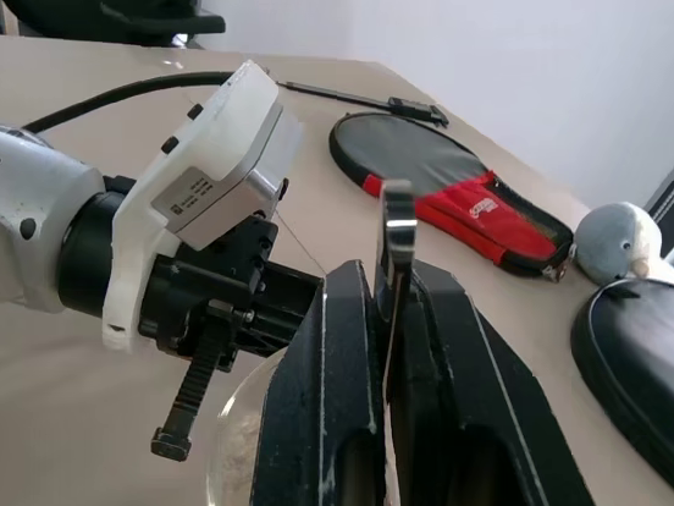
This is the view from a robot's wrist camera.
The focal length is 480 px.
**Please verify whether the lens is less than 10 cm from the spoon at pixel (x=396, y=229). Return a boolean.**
True

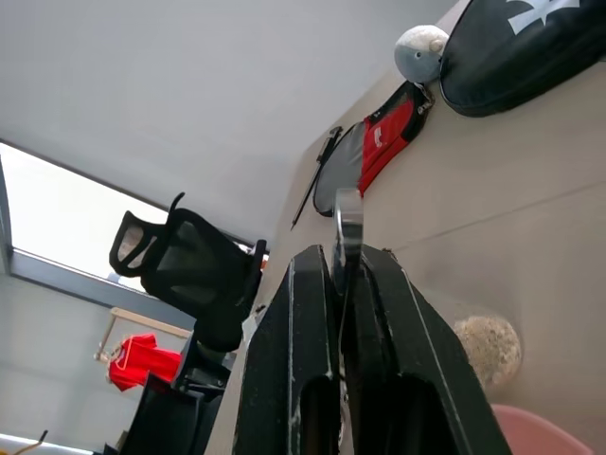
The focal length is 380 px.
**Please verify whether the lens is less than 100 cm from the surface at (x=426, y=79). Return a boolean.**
True

